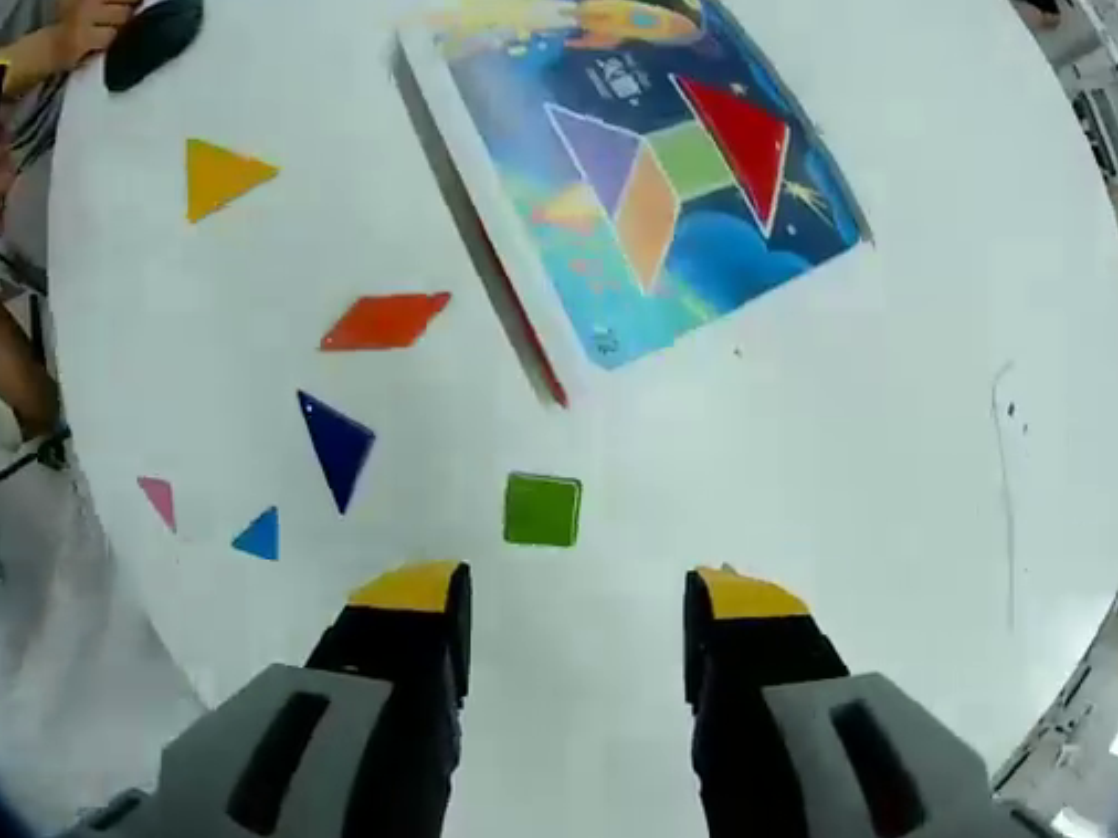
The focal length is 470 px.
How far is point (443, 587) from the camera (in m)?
0.091
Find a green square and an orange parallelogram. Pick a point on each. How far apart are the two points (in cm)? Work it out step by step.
Green square: at (542, 509), depth ≈ 19.3 cm
Orange parallelogram: at (387, 321), depth ≈ 18.9 cm
Difference in the image plane ≈ 10.5 cm
Depth difference = 19.3 − 18.9 = 0.4 cm
Straight-line distance = √(difference in the image plane² + depth difference²) = √(10.5² + 0.4²) = 10.5 cm
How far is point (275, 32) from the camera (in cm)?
18.7
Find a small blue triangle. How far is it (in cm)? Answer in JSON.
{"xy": [259, 533], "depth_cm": 17.5}
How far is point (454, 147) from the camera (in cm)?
17.3
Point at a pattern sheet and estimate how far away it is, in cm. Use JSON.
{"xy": [635, 149], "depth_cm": 18.2}
